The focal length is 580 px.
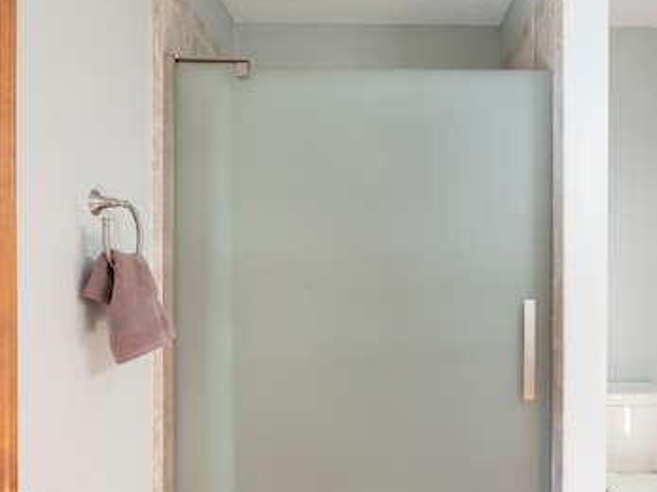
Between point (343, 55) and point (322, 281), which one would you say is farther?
point (343, 55)

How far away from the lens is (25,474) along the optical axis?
1104mm

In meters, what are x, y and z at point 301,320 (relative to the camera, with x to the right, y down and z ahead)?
(-0.08, 0.25, 1.91)

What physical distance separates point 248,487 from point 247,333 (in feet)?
1.66

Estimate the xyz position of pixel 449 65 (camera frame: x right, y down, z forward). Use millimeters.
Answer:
(610, -900, 2937)

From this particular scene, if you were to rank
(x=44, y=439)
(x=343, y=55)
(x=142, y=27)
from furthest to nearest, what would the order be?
(x=343, y=55)
(x=142, y=27)
(x=44, y=439)

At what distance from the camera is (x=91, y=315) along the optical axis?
139 cm

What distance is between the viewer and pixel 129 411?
1.61 metres

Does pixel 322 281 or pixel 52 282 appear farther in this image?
pixel 322 281

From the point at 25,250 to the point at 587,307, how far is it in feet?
4.94

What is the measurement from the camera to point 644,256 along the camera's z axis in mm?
2737

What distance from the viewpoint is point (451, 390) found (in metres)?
1.87

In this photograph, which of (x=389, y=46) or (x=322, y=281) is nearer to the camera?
(x=322, y=281)

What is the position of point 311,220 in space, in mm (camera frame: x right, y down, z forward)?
(-53, -81, 1912)

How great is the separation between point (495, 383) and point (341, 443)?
0.54 meters

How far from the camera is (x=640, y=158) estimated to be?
276 centimetres

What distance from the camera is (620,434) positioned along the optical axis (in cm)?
240

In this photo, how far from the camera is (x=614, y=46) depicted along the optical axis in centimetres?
280

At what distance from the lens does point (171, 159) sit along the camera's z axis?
1915 millimetres

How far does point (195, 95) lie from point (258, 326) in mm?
779

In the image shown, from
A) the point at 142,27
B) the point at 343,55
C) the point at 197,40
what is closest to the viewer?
the point at 142,27

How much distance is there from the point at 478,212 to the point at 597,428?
76 cm

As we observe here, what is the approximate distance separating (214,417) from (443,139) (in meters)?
1.18
